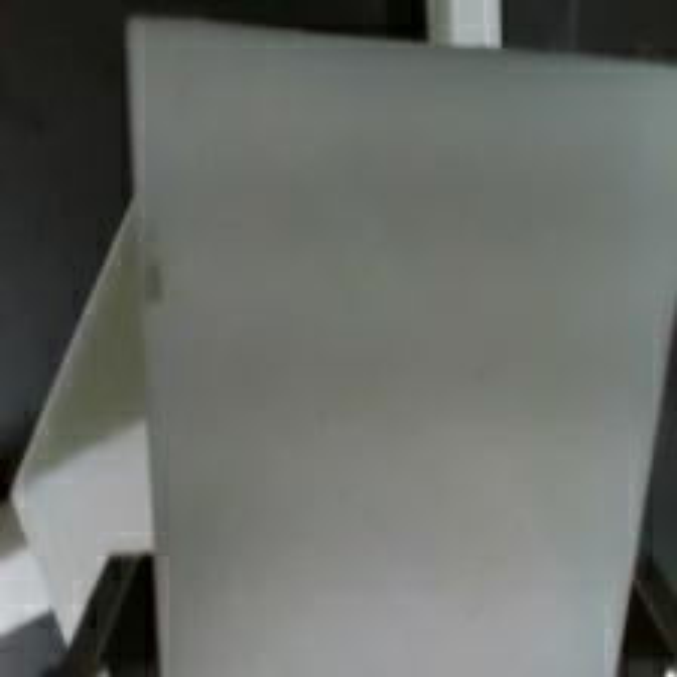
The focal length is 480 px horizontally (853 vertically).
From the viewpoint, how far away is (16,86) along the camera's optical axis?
0.192 m

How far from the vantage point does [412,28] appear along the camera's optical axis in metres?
0.214

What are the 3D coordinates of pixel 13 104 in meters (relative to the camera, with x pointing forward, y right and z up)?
(0.193, -0.133, 0.052)

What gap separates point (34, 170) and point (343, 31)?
134 mm

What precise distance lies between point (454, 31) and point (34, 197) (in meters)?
0.178

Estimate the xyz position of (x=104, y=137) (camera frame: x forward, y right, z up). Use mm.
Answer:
(202, -101, 46)

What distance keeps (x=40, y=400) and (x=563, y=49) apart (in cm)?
26.2

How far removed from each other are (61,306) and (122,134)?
53 mm

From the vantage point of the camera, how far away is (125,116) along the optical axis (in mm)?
201

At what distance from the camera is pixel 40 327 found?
0.215 meters

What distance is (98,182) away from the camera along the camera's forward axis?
0.674ft

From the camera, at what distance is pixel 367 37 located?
211mm

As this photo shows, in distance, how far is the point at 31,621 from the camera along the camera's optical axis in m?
0.245

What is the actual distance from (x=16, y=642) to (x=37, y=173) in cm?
14.2

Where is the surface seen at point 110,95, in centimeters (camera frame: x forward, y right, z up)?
(19.9, -9.7, 5.5)

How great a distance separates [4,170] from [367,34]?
0.156m

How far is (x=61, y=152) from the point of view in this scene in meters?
0.200

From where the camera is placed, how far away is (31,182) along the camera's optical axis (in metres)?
0.201
